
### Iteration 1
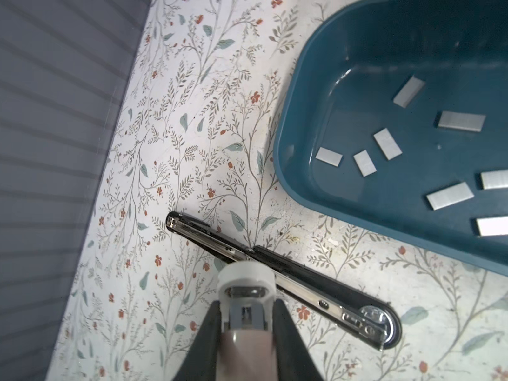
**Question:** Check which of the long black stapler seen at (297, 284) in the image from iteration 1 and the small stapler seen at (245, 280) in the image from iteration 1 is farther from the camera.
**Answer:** The long black stapler, I'd say.

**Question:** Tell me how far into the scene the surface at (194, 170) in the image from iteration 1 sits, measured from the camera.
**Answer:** Maybe 33.1 centimeters.


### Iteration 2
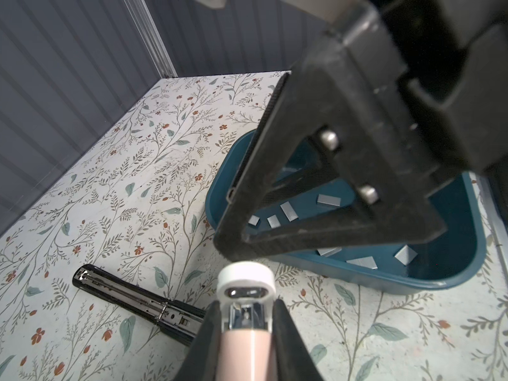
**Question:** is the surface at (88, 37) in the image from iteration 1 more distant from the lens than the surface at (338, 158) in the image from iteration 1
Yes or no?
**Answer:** Yes.

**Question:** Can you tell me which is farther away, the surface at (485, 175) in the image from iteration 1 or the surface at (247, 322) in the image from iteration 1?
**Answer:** It would be the surface at (485, 175) in the image from iteration 1.


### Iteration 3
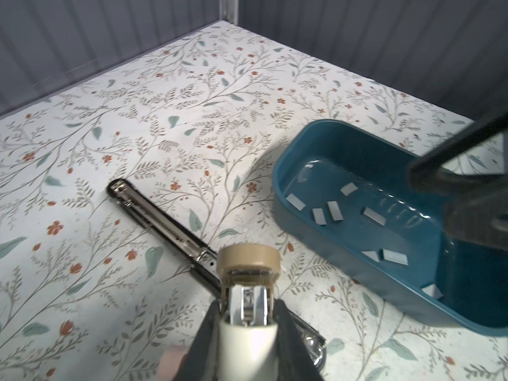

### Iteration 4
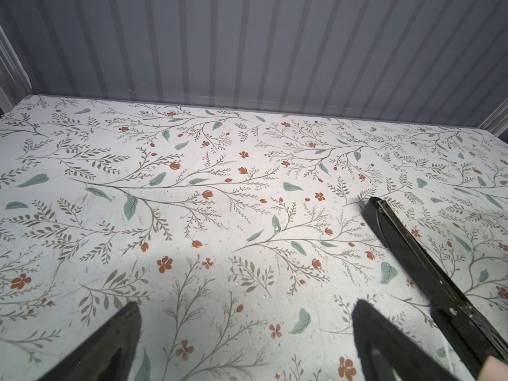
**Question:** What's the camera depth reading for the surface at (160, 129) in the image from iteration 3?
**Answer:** It's roughly 35.1 centimeters from the lens.

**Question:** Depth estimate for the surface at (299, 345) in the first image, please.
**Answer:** Roughly 6.9 centimeters from the viewpoint.

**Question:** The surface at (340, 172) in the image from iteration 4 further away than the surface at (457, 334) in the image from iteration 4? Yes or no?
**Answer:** Yes.

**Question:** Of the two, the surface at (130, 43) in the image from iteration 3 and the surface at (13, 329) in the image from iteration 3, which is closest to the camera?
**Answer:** The surface at (13, 329) in the image from iteration 3 is the nearer one.

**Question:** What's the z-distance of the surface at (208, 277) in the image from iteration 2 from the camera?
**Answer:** The surface at (208, 277) in the image from iteration 2 sits about 25.9 centimeters away.

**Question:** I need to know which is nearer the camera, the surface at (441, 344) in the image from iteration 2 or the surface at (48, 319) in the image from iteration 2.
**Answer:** It's the surface at (441, 344) in the image from iteration 2.

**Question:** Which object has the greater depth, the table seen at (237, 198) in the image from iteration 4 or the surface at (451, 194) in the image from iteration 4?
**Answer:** The surface at (451, 194) in the image from iteration 4 is further.

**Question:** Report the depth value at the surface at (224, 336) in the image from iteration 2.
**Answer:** That's 7.4 centimeters.

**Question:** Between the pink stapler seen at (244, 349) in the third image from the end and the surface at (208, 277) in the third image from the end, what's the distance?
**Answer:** That's roughly 20.6 centimeters.

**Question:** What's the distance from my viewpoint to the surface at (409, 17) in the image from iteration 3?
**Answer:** Maybe 46.5 centimeters.

